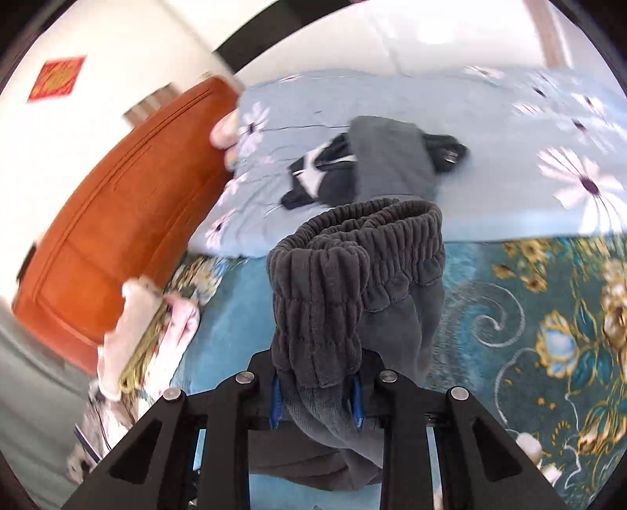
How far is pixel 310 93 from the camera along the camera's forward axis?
30.40 inches

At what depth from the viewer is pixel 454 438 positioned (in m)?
0.049

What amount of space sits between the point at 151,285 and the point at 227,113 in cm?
113.8

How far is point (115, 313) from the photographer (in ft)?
2.374

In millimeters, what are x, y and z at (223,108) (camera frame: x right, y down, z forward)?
(-526, -959, 1121)

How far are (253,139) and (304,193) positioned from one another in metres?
0.513

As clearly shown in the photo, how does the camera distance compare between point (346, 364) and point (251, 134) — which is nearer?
point (346, 364)

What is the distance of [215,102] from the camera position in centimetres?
108.1

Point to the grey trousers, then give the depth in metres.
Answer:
(352,283), 0.075 metres

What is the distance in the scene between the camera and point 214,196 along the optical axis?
112.0 centimetres

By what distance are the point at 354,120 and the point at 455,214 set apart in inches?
13.30

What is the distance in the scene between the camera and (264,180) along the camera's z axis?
73.0cm

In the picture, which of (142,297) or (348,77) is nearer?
(142,297)

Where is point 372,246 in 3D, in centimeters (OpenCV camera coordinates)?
(2.4, -0.9, 9.3)

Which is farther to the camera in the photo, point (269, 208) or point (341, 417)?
point (269, 208)

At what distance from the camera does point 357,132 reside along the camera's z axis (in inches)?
17.38

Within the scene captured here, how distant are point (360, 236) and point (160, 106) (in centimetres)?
155.5

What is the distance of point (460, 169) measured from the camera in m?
0.359
